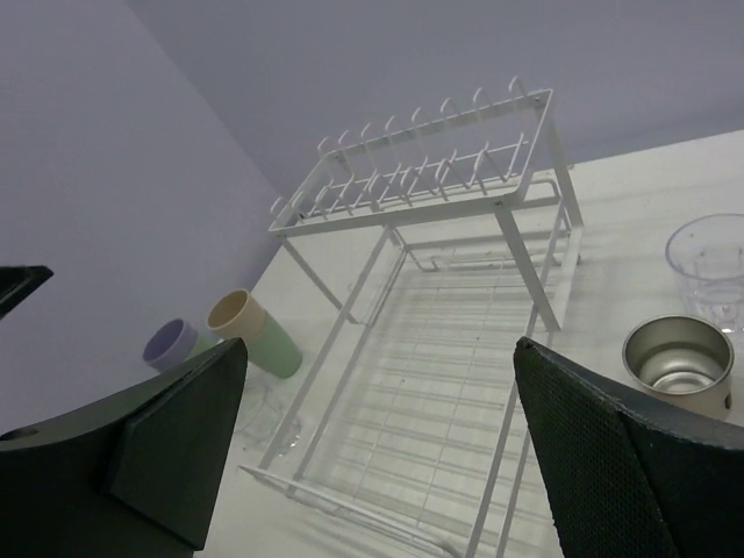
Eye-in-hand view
Input: Check: the steel cup at (678, 360) lies to the left of the end effector?
Output: no
Input: Compute the distance along the gripper's forward axis from the finger tips to the steel cup at (678, 360). Answer in inches. Tell me briefly.
Output: Still 5.2 in.
